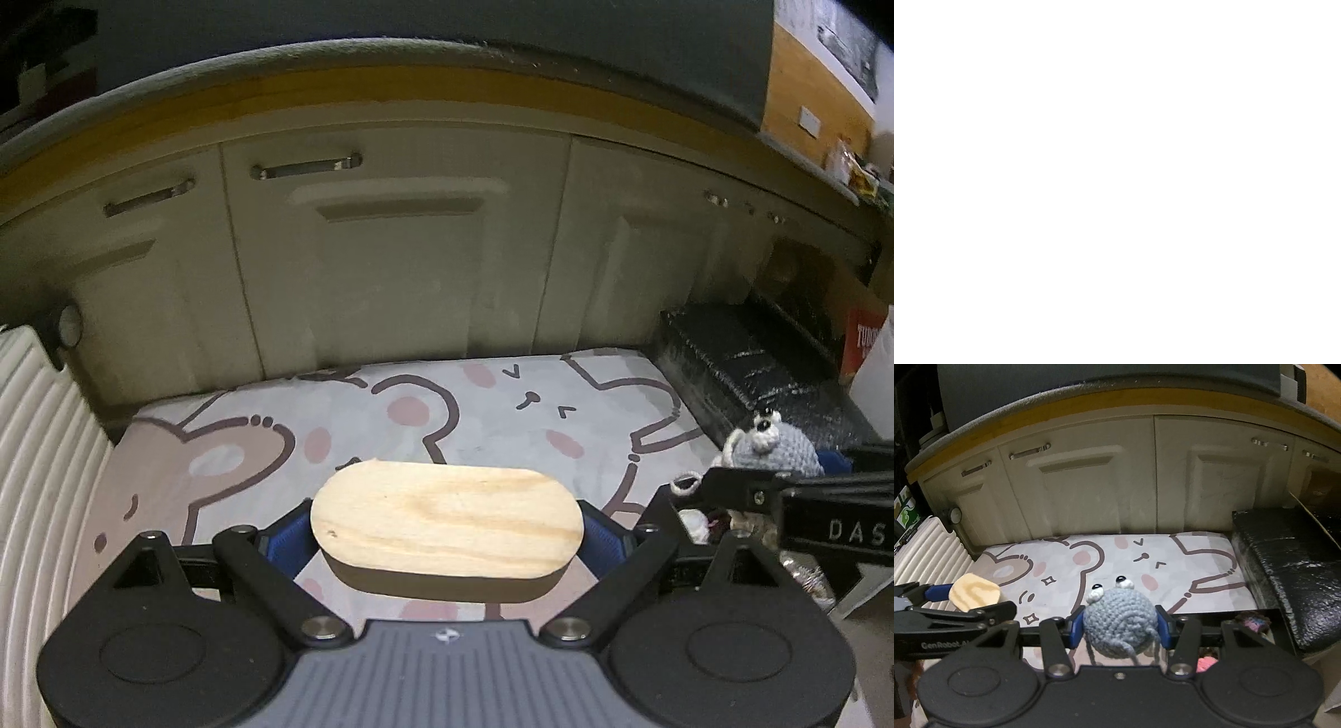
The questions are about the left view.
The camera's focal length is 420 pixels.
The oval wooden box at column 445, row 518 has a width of 4.5 cm.
